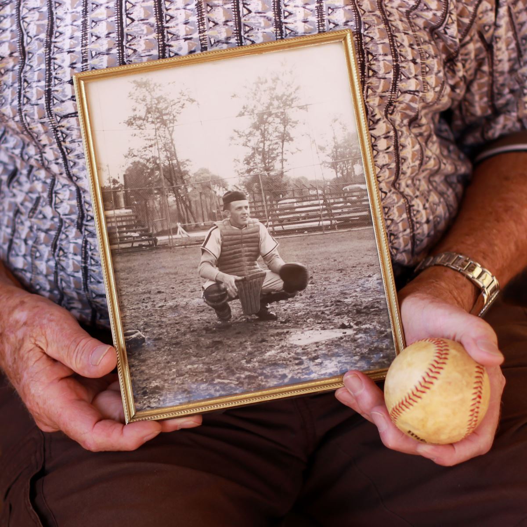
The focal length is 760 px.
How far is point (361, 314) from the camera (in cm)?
57.2
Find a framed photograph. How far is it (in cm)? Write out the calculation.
Location: (237, 226)
Edges: (221, 49), (256, 400)
Apparent span = √((256 − 221)² + (400 − 49)²) = 353 px
Physical span ≈ 26.2 cm
Distance = focal length × physical span / apparent span = 760 × 26.2 / 353 = 56.4 cm
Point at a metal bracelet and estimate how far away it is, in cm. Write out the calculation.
Location: (467, 272)
Edges: (427, 256), (497, 294)
Apparent span = √((497 − 427)² + (294 − 256)²) = 80 px
Physical span ≈ 6.5 cm
Distance = focal length × physical span / apparent span = 760 × 6.5 / 80 = 61.8 cm
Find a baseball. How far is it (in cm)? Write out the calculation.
Location: (437, 391)
Edges: (403, 350), (469, 433)
Apparent span = √((469 − 403)² + (433 − 350)²) = 106 px
Physical span ≈ 7.1 cm
Distance = focal length × physical span / apparent span = 760 × 7.1 / 106 = 50.9 cm
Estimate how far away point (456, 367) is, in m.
0.503
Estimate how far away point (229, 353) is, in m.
0.567
